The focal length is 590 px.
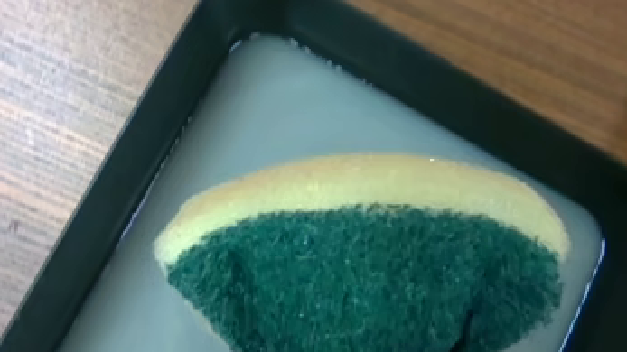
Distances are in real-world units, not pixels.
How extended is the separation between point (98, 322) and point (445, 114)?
0.488ft

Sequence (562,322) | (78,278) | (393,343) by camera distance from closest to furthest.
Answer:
(393,343) → (78,278) → (562,322)

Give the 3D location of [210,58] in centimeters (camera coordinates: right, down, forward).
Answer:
(-3.6, -4.2, 21.9)

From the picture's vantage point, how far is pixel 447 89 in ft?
0.69

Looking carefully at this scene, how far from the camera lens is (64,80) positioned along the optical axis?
0.751 ft

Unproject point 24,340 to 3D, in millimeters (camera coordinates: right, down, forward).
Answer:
(-88, 50, 185)

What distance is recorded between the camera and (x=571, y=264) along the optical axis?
0.754 ft

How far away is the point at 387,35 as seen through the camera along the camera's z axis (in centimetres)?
20.0

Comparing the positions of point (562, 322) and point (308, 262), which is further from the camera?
point (562, 322)

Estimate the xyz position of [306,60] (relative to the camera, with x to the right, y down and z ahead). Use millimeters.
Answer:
(-2, -45, 233)

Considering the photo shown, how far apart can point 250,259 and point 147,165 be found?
146 millimetres

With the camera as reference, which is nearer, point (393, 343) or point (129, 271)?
point (393, 343)

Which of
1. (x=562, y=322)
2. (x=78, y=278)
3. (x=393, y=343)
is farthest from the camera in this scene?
(x=562, y=322)

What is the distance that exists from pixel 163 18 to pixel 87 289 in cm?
10.5

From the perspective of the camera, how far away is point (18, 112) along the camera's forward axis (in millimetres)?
226

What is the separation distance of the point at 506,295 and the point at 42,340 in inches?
6.77

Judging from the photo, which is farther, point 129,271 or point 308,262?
point 129,271

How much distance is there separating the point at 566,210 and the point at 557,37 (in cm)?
7.6

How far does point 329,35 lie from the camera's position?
0.22 meters

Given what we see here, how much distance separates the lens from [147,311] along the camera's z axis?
8.51 inches

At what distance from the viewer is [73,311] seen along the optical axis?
0.21 meters

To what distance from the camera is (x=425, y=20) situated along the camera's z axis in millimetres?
244

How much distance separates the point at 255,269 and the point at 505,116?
6.18 inches
